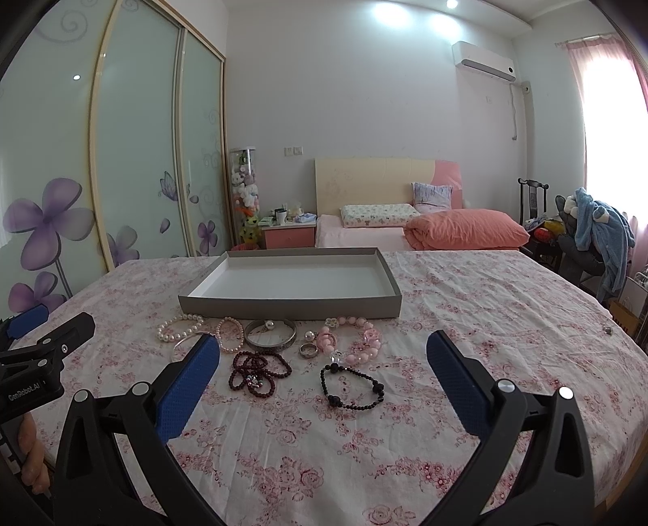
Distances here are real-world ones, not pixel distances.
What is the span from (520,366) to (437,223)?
3.783 ft

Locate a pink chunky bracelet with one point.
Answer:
(357, 336)

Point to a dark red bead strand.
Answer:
(259, 372)

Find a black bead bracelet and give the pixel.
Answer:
(351,387)

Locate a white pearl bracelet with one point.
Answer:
[180, 329]

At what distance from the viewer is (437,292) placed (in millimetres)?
384

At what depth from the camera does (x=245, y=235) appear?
7.437ft

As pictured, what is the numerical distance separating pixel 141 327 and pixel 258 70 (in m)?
2.586

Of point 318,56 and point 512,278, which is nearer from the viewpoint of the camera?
point 512,278

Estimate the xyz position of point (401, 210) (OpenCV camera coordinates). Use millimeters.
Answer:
(668, -447, 2047)

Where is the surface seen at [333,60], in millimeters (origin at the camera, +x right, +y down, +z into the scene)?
(96, -1979, 1861)

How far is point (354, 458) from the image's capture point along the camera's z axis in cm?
14.7

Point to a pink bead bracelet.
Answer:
(230, 334)

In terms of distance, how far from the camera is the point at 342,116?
6.822ft

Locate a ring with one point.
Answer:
[309, 350]

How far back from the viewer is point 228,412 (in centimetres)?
19.0

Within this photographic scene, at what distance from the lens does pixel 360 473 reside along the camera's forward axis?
5.28 inches

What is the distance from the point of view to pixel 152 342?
10.88 inches

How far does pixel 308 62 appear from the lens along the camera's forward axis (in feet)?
6.119

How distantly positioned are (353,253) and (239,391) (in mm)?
360

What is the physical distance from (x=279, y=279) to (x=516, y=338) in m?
0.401

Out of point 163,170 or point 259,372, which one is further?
point 163,170
